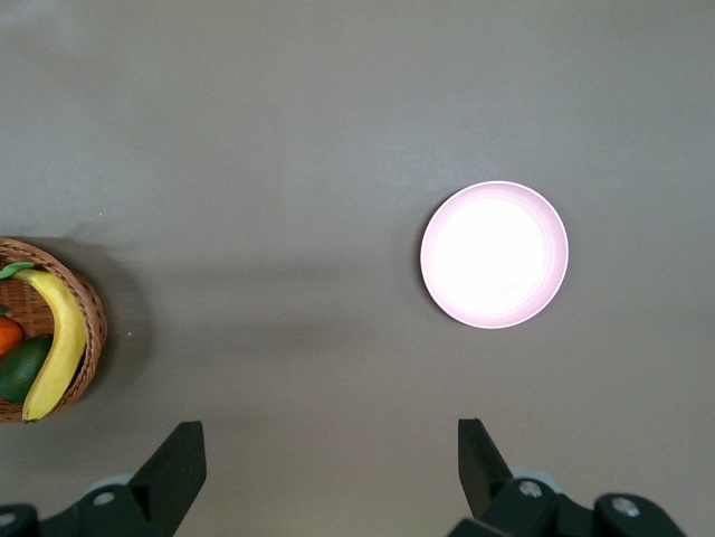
Teleop here, how wide is the pink plate so I can set the jaws? Round it.
approximately 0.19 m
If you measured straight from the pink plate at (495, 243) to the curved yellow banana at (56, 375) with a ruler, what would you get? Round it.
approximately 0.59 m
